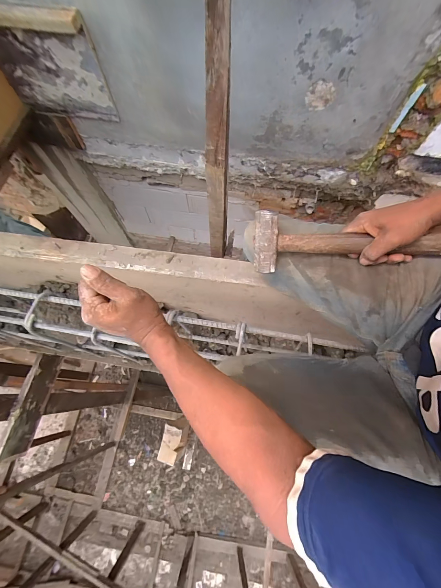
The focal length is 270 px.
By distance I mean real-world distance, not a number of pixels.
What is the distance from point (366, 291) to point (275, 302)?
0.208 meters

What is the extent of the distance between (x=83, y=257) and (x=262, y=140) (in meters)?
0.993

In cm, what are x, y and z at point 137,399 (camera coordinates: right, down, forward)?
(-60.4, 76.4, 198.7)

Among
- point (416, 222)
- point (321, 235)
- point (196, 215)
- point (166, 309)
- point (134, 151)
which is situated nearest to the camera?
point (416, 222)

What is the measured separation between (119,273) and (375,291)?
466 mm

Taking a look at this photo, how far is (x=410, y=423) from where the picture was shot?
0.359 meters

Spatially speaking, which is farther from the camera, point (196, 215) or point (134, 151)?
point (196, 215)

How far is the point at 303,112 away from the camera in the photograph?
3.361 feet

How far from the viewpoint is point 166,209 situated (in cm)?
187.0

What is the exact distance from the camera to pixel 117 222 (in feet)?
6.866

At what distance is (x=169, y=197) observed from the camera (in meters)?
1.736

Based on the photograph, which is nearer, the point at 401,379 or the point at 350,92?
the point at 401,379

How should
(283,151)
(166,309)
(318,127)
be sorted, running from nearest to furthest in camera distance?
(166,309), (318,127), (283,151)

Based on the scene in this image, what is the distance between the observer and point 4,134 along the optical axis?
1.085 metres

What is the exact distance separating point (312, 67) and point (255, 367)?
100.8 centimetres

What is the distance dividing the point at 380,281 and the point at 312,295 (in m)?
0.103

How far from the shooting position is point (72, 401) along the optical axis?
114.8 centimetres

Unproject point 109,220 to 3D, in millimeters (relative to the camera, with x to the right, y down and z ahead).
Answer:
(-862, -573, 2063)

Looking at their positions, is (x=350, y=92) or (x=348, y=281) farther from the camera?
(x=350, y=92)

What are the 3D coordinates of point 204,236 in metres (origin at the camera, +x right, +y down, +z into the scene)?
(-0.127, -0.470, 2.162)

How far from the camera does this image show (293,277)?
0.468 meters

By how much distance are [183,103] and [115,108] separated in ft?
0.998

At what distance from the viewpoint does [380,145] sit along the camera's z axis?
1.098 m
